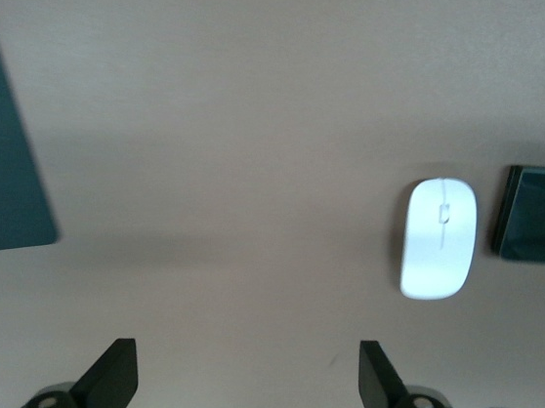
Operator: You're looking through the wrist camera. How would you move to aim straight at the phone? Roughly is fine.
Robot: 239 millimetres to the right / 51 millimetres up
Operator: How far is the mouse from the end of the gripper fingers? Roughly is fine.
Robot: about 218 millimetres
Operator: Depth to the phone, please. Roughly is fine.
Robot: about 320 millimetres
